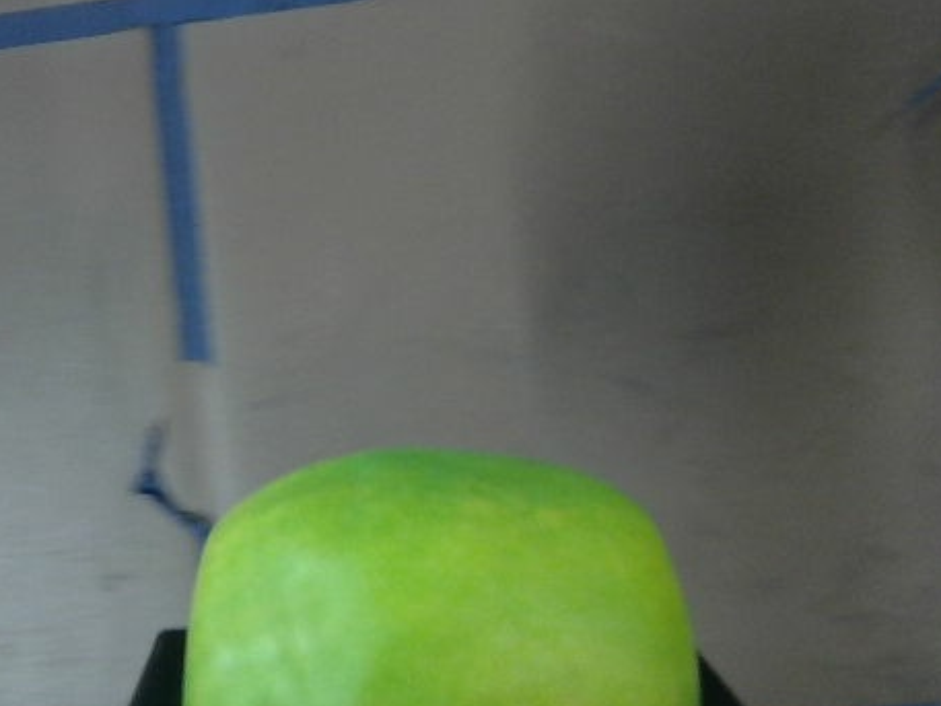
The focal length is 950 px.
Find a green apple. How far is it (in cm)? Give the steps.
Position in the image: (435, 634)
Edges: (190, 633), (690, 633)
Size in the image = 690 - 190 = 500 px
Actual size ≈ 6.8 cm
Depth = focal length × actual size / size in the image = 950 × 6.8 / 500 = 12.9 cm
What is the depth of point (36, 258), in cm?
28.7
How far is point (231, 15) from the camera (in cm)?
27.6
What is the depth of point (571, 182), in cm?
27.8
